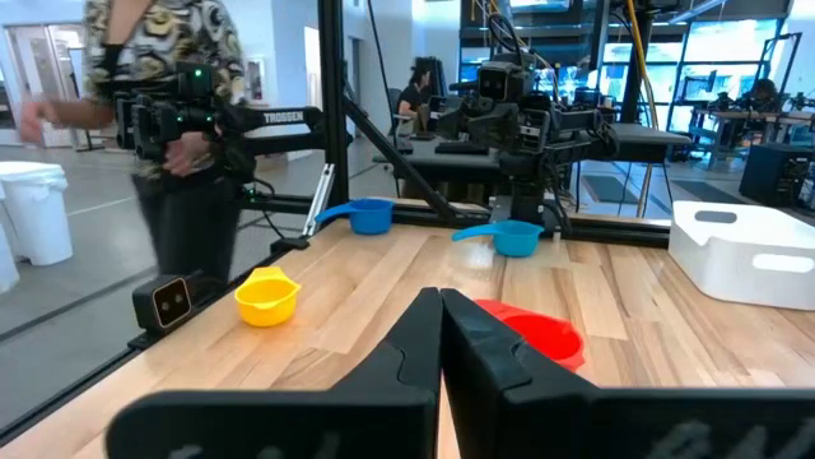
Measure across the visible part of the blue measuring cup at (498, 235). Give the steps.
Actual size ≈ 10.7 cm
Endpoints: (468, 229), (537, 243)
Apparent size = √((537 − 468)² + (243 − 229)²) = 70 px
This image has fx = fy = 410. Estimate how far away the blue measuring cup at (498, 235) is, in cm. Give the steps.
Distance from the camera = focal length × actual size ÷ apparent size = 410 × 10.7 ÷ 70 = 62.7 cm
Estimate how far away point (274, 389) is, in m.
0.358
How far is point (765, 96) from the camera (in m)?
4.088
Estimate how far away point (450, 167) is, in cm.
113.0
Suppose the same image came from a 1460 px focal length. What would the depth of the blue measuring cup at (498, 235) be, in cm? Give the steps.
Distance from the camera = focal length × actual size ÷ apparent size = 1460 × 10.7 ÷ 70 = 223.2 cm
